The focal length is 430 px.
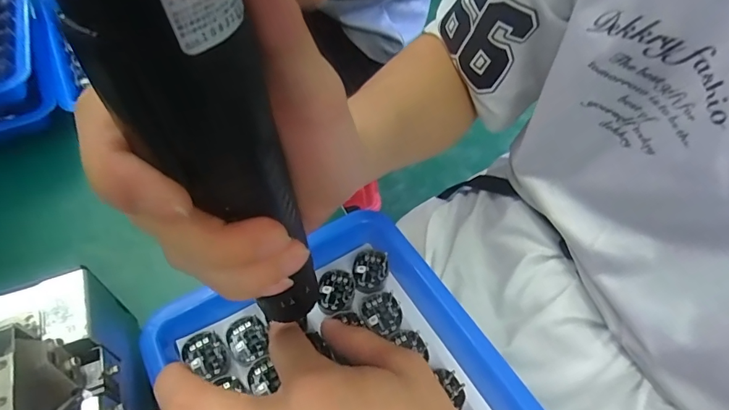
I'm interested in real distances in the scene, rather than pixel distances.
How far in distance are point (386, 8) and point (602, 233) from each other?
1.859 ft

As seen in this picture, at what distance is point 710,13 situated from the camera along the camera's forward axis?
0.637ft

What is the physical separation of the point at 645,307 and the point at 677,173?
0.090 m

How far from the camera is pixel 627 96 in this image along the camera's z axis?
0.802ft

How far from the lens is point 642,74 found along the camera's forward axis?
0.757 feet

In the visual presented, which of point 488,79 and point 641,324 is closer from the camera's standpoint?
point 641,324

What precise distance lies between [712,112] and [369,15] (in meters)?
0.614

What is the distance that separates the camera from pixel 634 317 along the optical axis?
27.3 centimetres

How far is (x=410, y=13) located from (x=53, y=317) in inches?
28.52

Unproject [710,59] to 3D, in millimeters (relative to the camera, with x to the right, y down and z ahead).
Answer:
(161, -68, 202)

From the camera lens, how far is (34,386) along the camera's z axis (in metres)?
0.177

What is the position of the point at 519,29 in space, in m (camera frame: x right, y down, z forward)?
(0.101, -0.115, 0.284)

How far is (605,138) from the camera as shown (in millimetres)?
269

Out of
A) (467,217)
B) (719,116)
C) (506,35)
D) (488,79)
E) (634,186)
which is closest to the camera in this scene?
(719,116)

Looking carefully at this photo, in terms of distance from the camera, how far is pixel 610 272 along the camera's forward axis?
291mm

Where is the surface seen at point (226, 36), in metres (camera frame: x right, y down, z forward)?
(-0.032, -0.039, 0.100)

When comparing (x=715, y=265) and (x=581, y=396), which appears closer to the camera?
(x=715, y=265)

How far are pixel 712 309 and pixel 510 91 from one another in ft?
0.596

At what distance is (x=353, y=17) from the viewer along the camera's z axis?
723mm

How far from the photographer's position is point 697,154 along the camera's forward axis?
213 millimetres

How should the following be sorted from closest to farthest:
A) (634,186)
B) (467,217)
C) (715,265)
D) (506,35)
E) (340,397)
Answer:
(340,397), (715,265), (634,186), (506,35), (467,217)

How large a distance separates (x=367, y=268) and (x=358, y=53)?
0.602m

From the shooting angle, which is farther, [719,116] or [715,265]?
[715,265]
